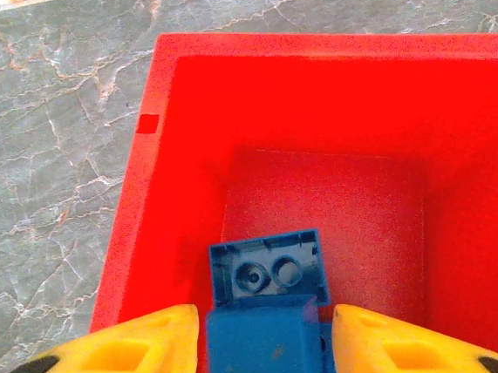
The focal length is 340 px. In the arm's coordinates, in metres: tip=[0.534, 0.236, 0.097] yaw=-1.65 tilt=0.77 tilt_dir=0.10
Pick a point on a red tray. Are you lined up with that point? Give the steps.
Red tray: at (394, 144)
Where the gripper would land if it went straight down: (266, 321)
Gap right in the image ≈ 0.049 m
Gap up in the image ≈ 0.072 m
Image right, in the arm's axes = (cos(yaw), sin(yaw)) = (cos(-1.65), sin(-1.65)) = (-0.079, -0.997)
Image up, in the arm's axes = (-sin(yaw), cos(yaw)) = (0.997, -0.079)
Move = gap right * image right + gap up * image up = 0.049 * (-0.079, -0.997) + 0.072 * (0.997, -0.079) = (0.068, -0.055) m
Target = tip + move = (0.534, 0.236) + (0.068, -0.055) = (0.602, 0.181) m
Distance to move = sqrt(0.068^2 + (-0.055)^2) = 0.087 m
Lined up (within 0.02 m)? 0.087 >= 0.02, so no
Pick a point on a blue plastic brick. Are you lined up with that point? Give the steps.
Blue plastic brick: at (276, 265)
Where the gripper would land if it went straight down: (266, 321)
Gap right in the image ≈ -0.005 m (measured in the arm's xy plane; from this camera angle, the point appears right of the landing spot)
Gap up in the image ≈ 0.020 m
Image right, in the arm's axes = (cos(yaw), sin(yaw)) = (cos(-1.65), sin(-1.65)) = (-0.079, -0.997)
Image up, in the arm's axes = (-sin(yaw), cos(yaw)) = (0.997, -0.079)
Move = gap right * image right + gap up * image up = -0.005 * (-0.079, -0.997) + 0.020 * (0.997, -0.079) = (0.020, 0.003) m
Target = tip + move = (0.534, 0.236) + (0.020, 0.003) = (0.554, 0.239) m
Distance to move = sqrt(0.020^2 + 0.003^2) = 0.02022 m
Lined up (within 0.02 m)? 0.02022 >= 0.02, so no
